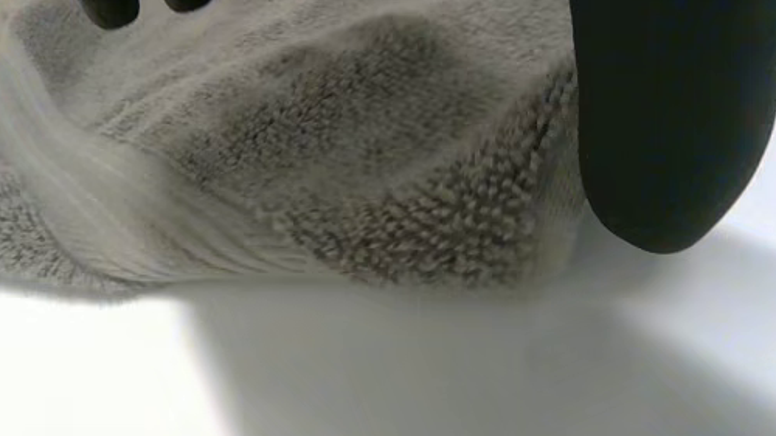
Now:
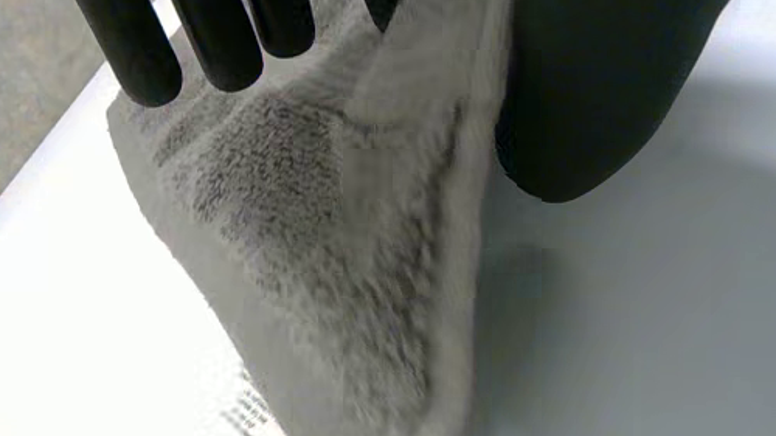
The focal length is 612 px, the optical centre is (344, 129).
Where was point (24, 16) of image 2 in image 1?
out of view
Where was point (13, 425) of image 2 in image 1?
out of view
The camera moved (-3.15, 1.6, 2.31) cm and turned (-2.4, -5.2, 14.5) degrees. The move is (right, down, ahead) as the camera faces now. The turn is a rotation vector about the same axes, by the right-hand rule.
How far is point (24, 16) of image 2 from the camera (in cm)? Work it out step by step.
Same point in image 1: out of view, so can't triangulate
Depth by eye ≈ 61.1 cm
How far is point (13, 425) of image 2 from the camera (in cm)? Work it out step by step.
Same point in image 1: out of view, so can't triangulate
Depth by eye ≈ 31.1 cm
